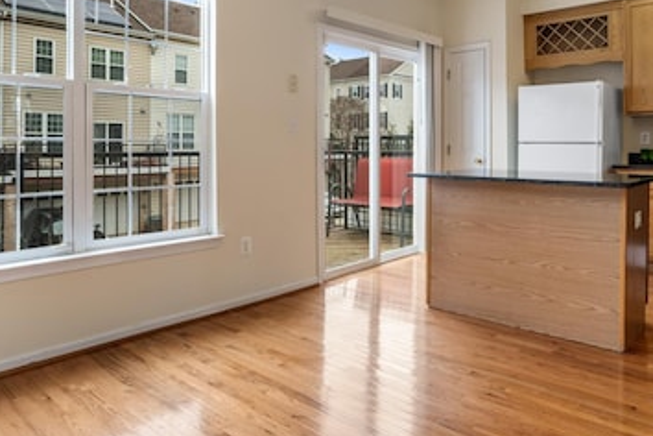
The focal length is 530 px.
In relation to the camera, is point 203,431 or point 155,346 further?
point 155,346

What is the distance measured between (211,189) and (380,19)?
2252 mm

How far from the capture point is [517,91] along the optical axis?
495 cm

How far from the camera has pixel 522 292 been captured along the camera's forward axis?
3140 millimetres

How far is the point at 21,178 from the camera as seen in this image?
2.75 metres

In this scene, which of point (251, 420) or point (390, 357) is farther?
point (390, 357)

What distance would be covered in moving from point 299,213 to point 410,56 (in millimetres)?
2094

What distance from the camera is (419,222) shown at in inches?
214

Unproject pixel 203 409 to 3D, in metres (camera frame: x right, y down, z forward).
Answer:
(-0.50, 0.77, 2.32)

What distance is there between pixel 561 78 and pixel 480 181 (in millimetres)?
2728

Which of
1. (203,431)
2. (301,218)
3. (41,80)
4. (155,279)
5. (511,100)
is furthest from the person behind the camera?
(511,100)

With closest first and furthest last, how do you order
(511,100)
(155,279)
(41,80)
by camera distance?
(41,80) → (155,279) → (511,100)

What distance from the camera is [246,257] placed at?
3.70 meters

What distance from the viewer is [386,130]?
4.92 m

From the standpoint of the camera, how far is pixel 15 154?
272 centimetres

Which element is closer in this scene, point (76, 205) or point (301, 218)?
point (76, 205)

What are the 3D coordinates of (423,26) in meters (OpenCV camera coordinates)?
(0.97, -1.90, 5.00)

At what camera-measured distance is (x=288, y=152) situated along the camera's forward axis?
153 inches

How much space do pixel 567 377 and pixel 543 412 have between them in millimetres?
403

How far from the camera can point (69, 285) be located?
2897 millimetres

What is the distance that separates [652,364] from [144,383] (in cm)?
245

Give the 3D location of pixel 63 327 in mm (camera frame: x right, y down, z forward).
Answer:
(-1346, 546, 2897)

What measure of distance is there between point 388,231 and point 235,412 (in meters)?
3.25
